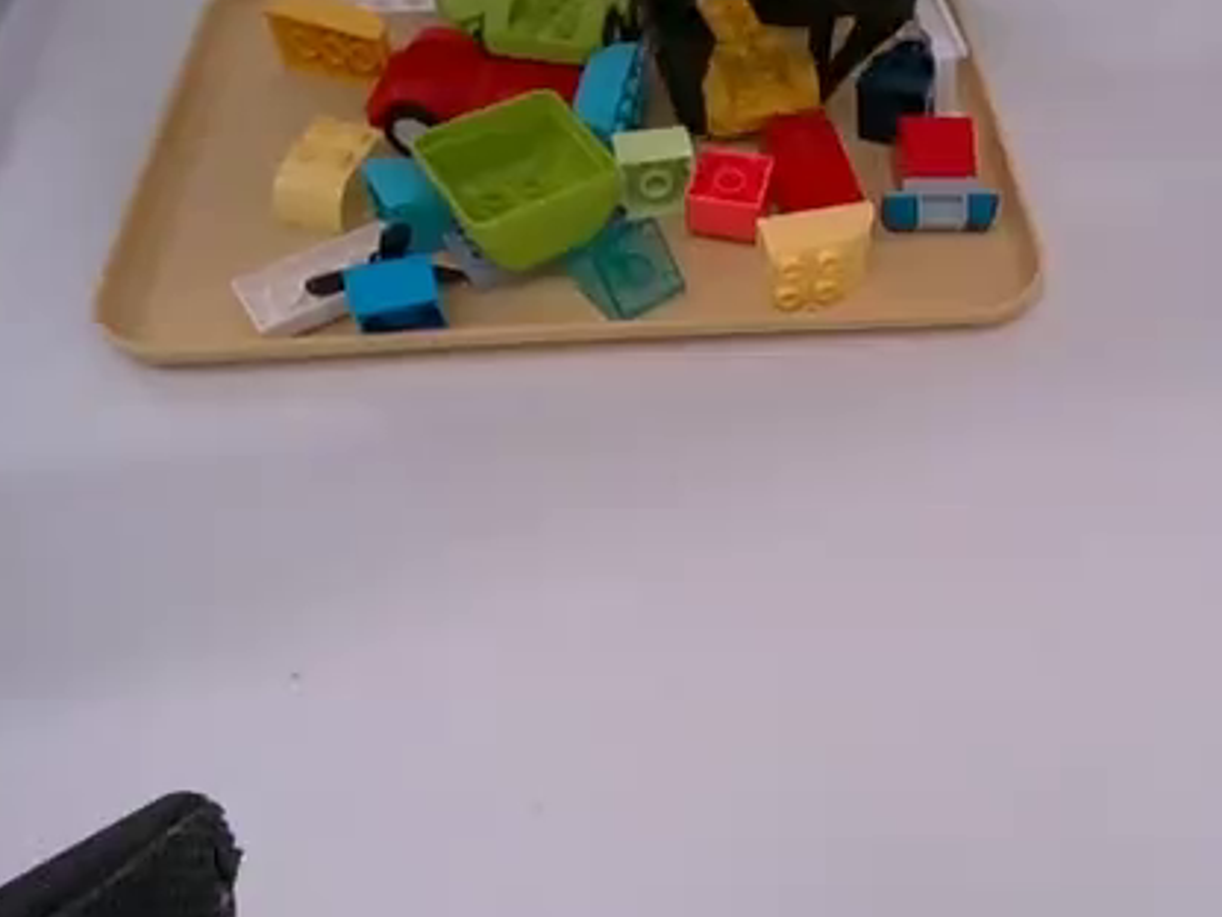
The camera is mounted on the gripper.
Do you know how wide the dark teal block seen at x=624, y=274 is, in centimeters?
4.0 cm
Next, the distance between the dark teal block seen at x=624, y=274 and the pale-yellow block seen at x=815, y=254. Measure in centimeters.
7.8 cm
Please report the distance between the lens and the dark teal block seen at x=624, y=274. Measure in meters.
0.464 m
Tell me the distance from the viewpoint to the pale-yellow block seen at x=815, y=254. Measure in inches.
17.7 in
